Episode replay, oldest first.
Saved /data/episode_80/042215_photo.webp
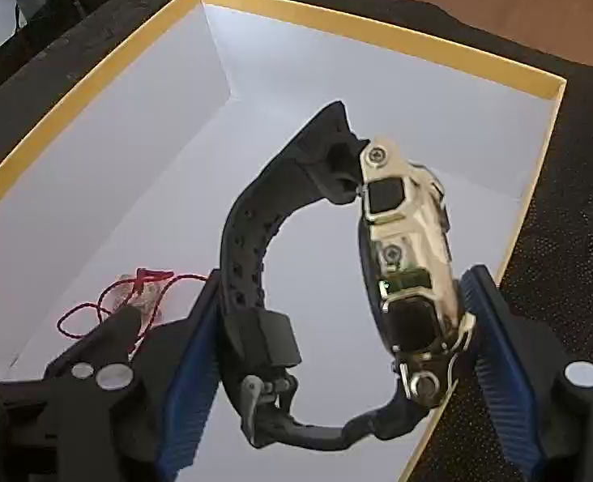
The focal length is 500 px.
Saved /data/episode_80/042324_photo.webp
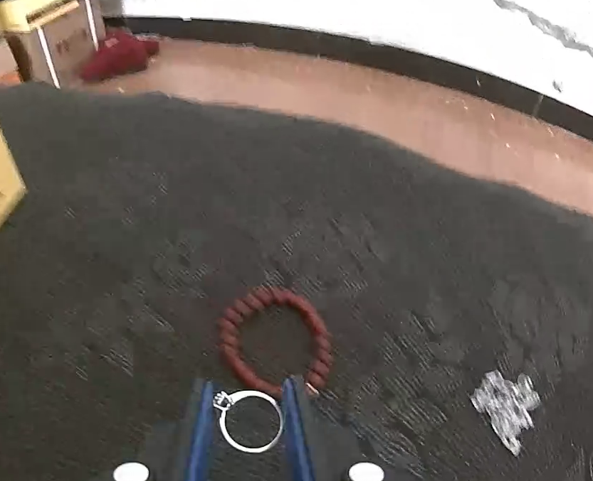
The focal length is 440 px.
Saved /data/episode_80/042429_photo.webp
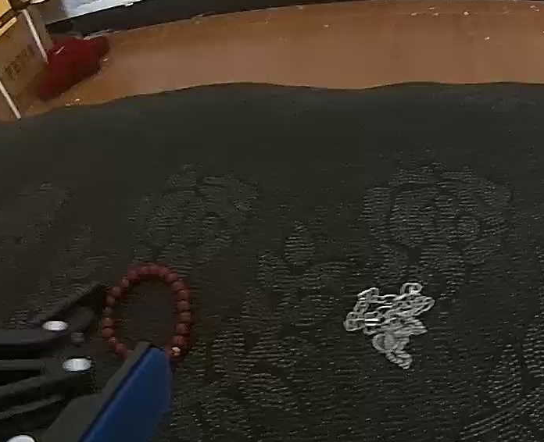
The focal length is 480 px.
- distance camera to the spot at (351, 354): 23.3 centimetres
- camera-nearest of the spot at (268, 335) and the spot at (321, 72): The spot at (268, 335)
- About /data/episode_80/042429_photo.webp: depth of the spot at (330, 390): 22.4 centimetres
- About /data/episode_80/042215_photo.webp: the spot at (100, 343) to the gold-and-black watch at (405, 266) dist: 12.2 centimetres
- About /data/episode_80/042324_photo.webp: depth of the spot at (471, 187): 34.9 centimetres
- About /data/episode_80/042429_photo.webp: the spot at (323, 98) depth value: 37.2 centimetres
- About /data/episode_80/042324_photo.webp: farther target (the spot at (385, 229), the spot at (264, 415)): The spot at (385, 229)
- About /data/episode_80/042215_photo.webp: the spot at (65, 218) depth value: 28.6 centimetres
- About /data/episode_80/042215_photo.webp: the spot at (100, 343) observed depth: 16.3 centimetres
